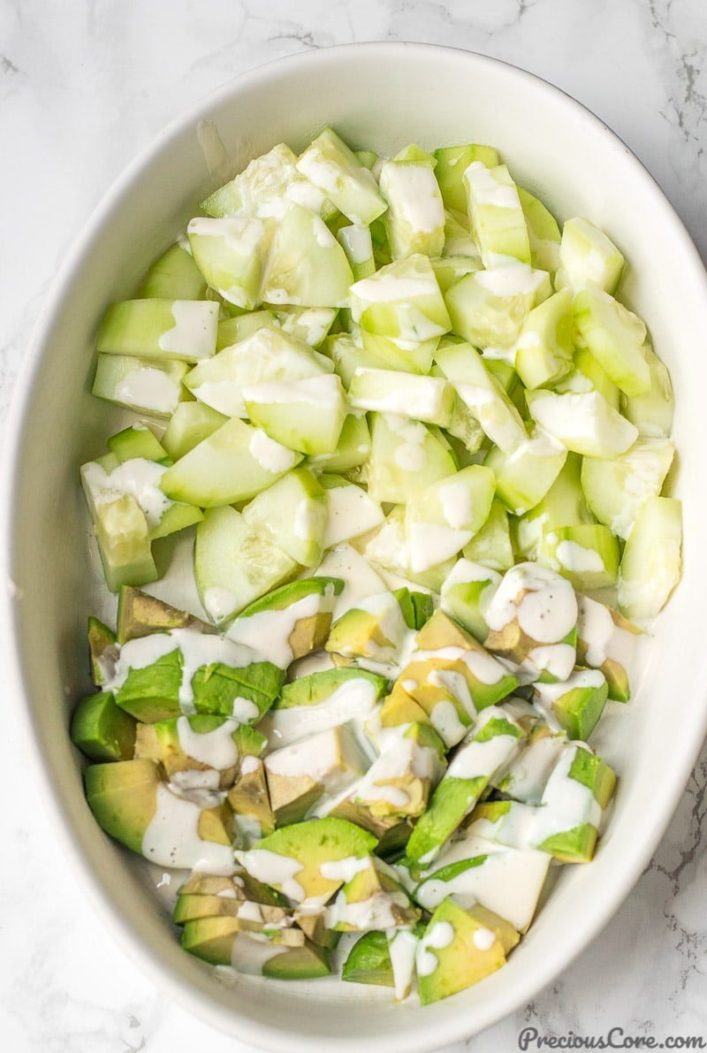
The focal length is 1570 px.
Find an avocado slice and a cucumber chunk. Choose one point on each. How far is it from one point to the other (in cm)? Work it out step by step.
Avocado slice: at (464, 782), depth ≈ 41.0 cm
Cucumber chunk: at (651, 560), depth ≈ 43.0 cm
Difference across the image ≈ 7.8 cm
Depth difference = 43.0 - 41.0 = 2.0 cm
Distance = √(difference across the image² + depth difference²) = √(7.8² + 2.0²) = 8.1 cm
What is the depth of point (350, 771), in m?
0.416
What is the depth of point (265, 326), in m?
0.448
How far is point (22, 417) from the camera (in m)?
0.423
